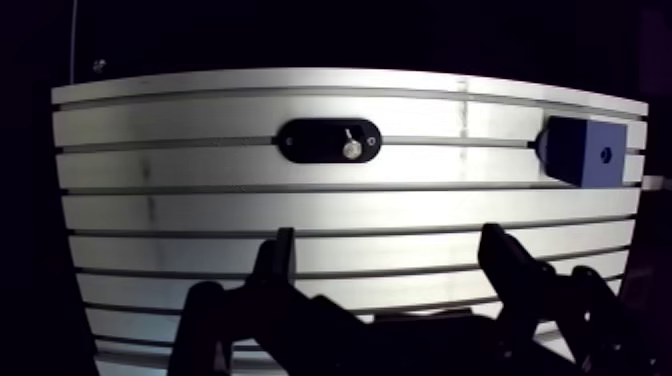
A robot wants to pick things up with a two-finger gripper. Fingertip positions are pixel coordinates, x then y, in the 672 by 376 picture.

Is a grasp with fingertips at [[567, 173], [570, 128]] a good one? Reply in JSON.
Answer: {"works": false, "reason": "too_narrow"}

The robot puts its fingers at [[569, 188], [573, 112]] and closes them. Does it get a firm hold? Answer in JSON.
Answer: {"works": true}

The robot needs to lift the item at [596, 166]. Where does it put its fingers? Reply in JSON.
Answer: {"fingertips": [[575, 188], [576, 112]]}

